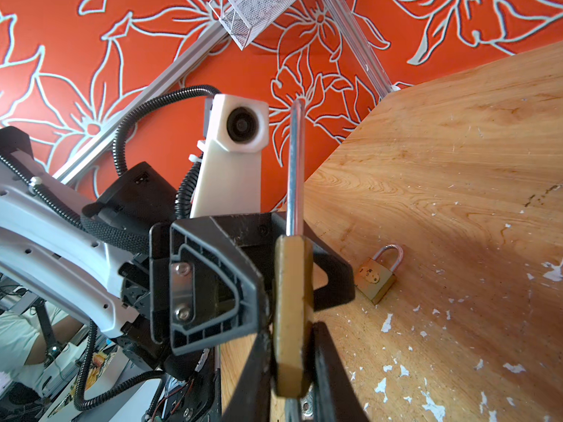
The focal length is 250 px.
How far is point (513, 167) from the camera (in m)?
0.283
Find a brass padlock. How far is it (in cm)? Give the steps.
Location: (376, 279)
Edges: (362, 293), (400, 246)
Apparent size = √((400 - 362)² + (293 - 246)²) = 60 px
Real size ≈ 7.5 cm
Distance = focal length × real size / apparent size = 250 × 7.5 / 60 = 31.2 cm
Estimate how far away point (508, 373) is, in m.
0.172
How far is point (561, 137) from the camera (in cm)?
26.8
